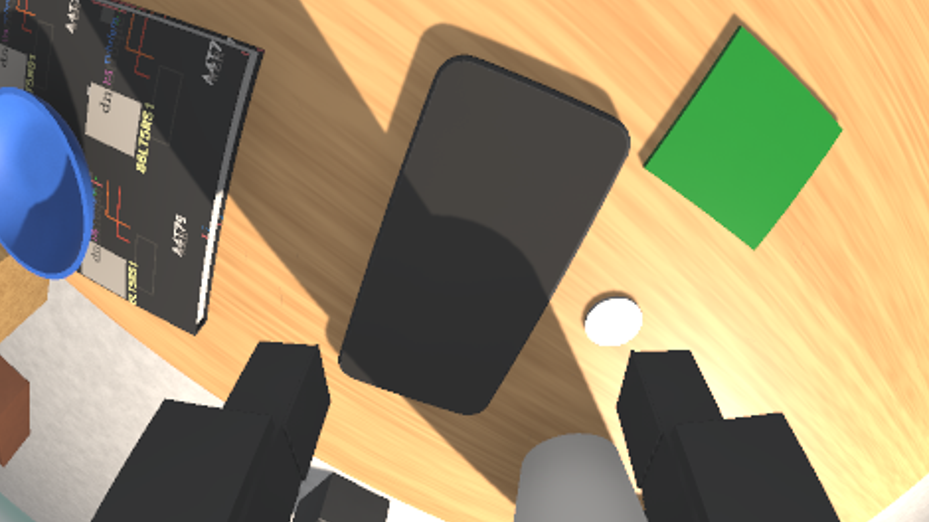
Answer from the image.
Of the book and the coin, the one with less distance to the fingertips is the coin.
In the pointing direction, the distance still to close between the jaws and the phone is 0.081m.
The separation between the fingertips and point [416, 10] measures 0.118m.
